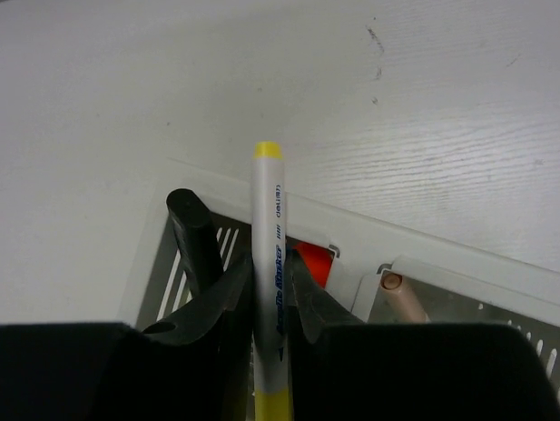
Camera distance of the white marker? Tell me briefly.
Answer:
The depth is 0.134 meters.
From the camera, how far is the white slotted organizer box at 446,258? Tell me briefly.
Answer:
0.126 meters, roughly.
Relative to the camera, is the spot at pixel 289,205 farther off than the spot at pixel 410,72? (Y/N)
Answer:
N
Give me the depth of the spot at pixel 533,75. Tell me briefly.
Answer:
It's about 0.241 meters away.
